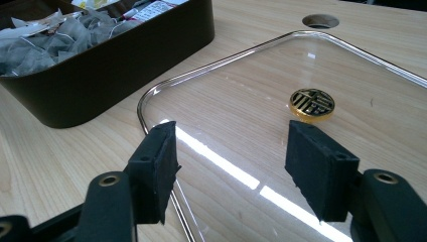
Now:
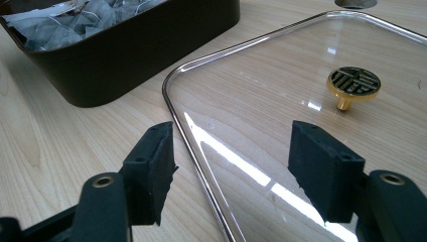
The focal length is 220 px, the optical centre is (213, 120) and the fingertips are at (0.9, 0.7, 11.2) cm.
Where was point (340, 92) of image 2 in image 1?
[299, 113]
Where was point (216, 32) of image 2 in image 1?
[191, 51]
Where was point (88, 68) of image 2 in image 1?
[62, 91]
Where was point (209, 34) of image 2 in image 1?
[185, 53]
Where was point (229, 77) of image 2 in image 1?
[202, 95]
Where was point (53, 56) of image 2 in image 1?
[26, 81]
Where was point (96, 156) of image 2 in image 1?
[70, 179]
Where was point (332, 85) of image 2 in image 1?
[293, 106]
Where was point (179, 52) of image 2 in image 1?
[155, 71]
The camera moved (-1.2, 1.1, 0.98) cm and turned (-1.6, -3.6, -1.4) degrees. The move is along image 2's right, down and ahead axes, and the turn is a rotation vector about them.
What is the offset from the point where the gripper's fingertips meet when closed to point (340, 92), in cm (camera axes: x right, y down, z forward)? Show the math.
In image 1: (299, 113)
Lens distortion: small
Without the rotation = (299, 113) rotated by (1.6, 3.6, 1.4) degrees = (316, 109)
Parallax in x = 316 - 340 = -24 px
Pixels from centre = 316 - 213 = 103 px
Depth = (focal length * move right - pixels from centre * move ahead) / parallax = (220 * (-1.2) - 103 * 0.98) / (-24) = (-264 - 100.94) / (-24) = -364.94 / (-24) = 15.2 cm
Right of the camera = (x - centre x) * depth / focal length = (340 - 213) * 15.2 / 220 = 8.8 cm
Down from the camera = (y - centre y) * depth / focal length = (92 - 120) * 15.2 / 220 = -1.9 cm
Offset = (right, down, depth) - fingertips = (8.8, -1.9, 15.2) - (0.9, 0.7, 11.2) = (7.9, -2.6, 4.0) cm
Is that point where the fingertips would close? no
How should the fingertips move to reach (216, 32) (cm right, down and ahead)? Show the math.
In image 1: (191, 51)
Lens distortion: small
Without the rotation = (191, 51) rotated by (1.6, 3.6, 1.4) degrees = (207, 44)
Parallax in y = 44 - 32 = 12 px
Pixels from centre = 44 - 120 = -76 px
Depth = (focal length * move down - pixels from centre * move ahead) / parallax = (220 * 1.1 - (-76) * 0.98) / 12 = (242 - (-74.48)) / 12 = 316.48 / 12 = 26.4 cm
Right of the camera = (x - centre x) * depth / focal length = (216 - 213) * 26.4 / 220 = 0.4 cm
Down from the camera = (y - centre y) * depth / focal length = (32 - 120) * 26.4 / 220 = -10.6 cm
Offset = (right, down, depth) - fingertips = (0.4, -10.6, 26.4) - (0.9, 0.7, 11.2) = (-0.5, -11.3, 15.2) cm
Is that point where the fingertips would close? no
